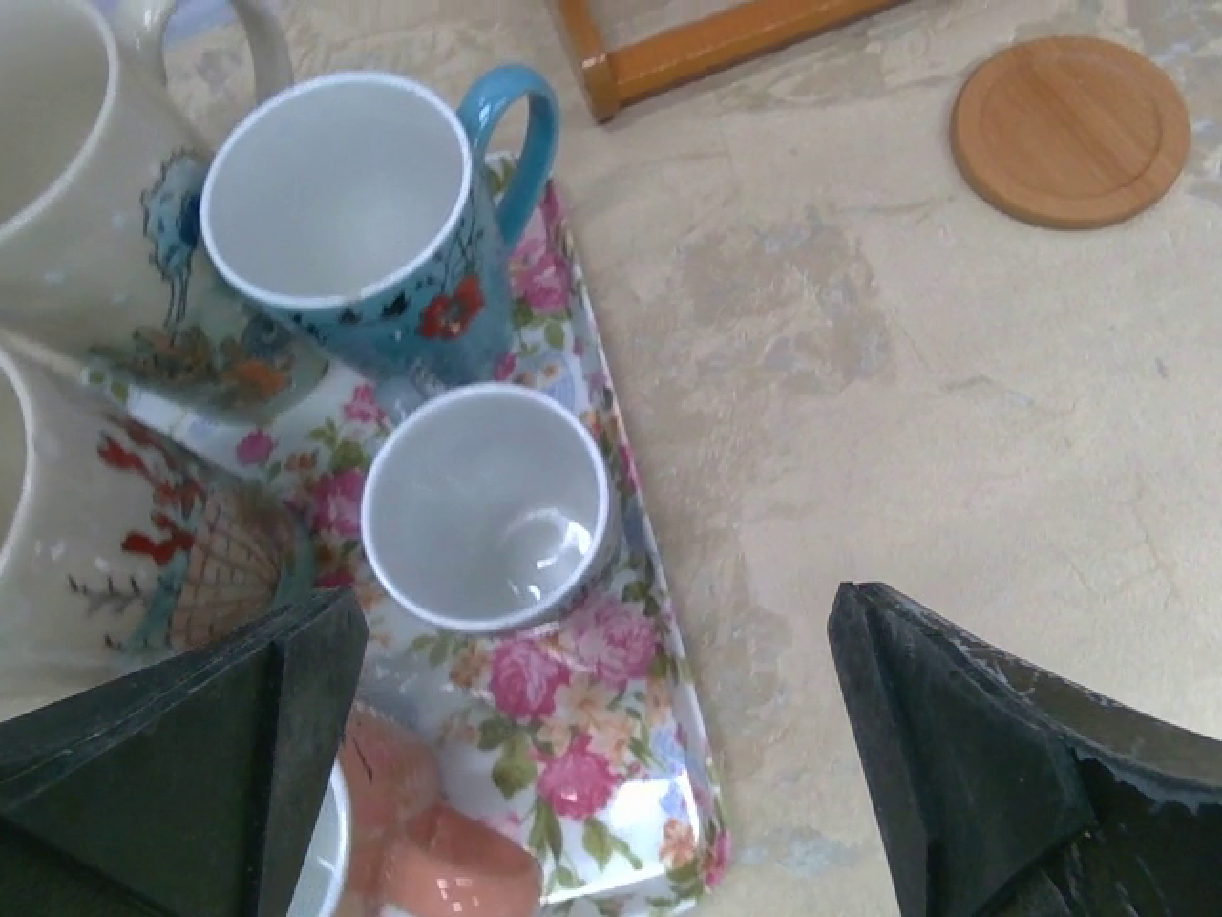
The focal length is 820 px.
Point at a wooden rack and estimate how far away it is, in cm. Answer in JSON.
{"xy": [705, 46], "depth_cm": 33.8}
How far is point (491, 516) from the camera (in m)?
0.284
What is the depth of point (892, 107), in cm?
34.6
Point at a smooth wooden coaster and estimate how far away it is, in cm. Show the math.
Pixel: (1072, 132)
Endpoints: (951, 132), (1188, 132)
Span in the image = 1188 − 951 = 237 px
Physical span ≈ 9.0 cm
Depth = focal length × physical span / span in the image = 820 × 9.0 / 237 = 31.1 cm
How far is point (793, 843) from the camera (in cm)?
27.0
